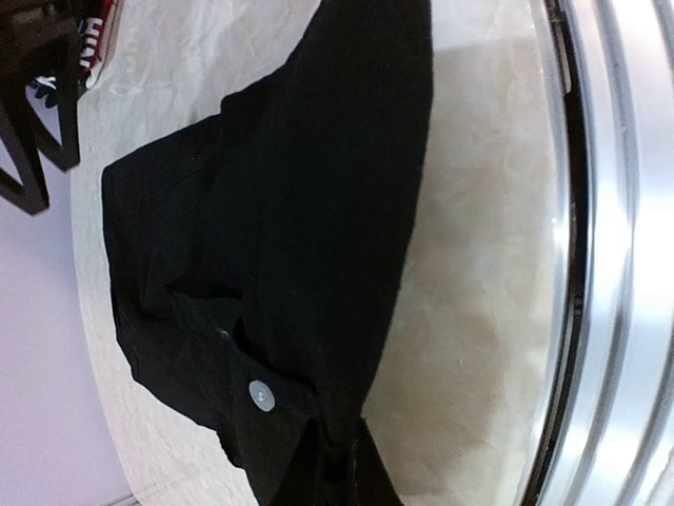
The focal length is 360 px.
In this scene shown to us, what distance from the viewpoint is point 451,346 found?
159mm

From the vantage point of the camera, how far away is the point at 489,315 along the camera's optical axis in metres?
0.148

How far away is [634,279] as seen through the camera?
107mm

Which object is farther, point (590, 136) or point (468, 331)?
point (468, 331)

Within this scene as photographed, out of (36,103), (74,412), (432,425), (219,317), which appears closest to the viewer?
(432,425)

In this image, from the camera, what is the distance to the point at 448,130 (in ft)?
0.494

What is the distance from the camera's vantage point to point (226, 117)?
22.0 cm

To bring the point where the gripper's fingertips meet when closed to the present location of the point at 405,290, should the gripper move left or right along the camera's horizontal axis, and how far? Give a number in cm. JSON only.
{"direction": "right", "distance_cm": 3.4}

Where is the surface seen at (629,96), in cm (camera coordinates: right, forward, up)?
(11.6, 10.0, 6.0)

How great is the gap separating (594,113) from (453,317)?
11.0 centimetres

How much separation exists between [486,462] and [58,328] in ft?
2.308

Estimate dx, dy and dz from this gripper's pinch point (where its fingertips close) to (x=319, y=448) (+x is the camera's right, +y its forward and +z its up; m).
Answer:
(-0.004, -0.018, 0.006)

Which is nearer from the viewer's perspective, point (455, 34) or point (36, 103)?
point (455, 34)

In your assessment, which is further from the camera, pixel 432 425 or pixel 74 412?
pixel 74 412

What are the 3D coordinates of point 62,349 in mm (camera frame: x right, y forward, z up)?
(-517, 529, -194)

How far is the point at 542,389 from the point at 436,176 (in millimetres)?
109

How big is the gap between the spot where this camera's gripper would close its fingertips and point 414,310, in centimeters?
8.9

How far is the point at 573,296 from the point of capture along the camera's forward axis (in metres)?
0.125

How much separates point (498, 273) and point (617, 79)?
98mm

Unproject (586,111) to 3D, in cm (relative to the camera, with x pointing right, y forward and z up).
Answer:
(10.1, 11.2, 5.5)

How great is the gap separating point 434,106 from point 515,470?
0.184m

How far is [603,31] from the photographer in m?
0.100

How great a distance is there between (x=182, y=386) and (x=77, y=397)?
0.480 m

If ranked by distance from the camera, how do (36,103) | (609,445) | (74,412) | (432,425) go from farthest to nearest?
(74,412)
(36,103)
(432,425)
(609,445)

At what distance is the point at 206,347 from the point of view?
0.817 feet

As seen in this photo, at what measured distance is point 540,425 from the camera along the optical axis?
0.441ft

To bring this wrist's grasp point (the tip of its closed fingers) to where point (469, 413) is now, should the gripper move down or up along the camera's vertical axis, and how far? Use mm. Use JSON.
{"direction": "down", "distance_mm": 29}
